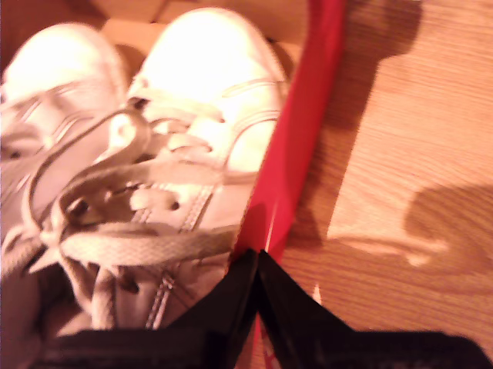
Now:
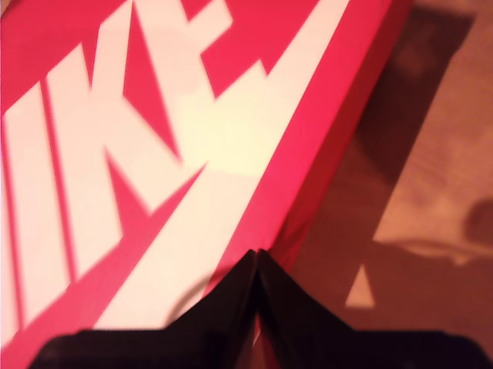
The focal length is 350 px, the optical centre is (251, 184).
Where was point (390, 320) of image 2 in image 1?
hidden
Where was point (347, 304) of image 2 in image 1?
hidden
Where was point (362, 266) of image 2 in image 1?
hidden
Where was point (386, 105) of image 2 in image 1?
hidden
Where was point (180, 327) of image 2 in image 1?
on the gripper
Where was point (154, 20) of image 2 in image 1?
out of view
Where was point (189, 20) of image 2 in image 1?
out of view
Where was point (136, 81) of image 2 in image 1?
out of view
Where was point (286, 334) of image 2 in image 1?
on the gripper
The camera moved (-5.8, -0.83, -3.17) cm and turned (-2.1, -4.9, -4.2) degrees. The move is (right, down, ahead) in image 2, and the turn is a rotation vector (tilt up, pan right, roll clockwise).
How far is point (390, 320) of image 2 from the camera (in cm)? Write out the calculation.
Match in image 1: hidden, so can't triangulate
Depth ≈ 21.7 cm
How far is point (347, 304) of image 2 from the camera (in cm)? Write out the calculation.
Match in image 1: hidden, so can't triangulate
Depth ≈ 22.6 cm
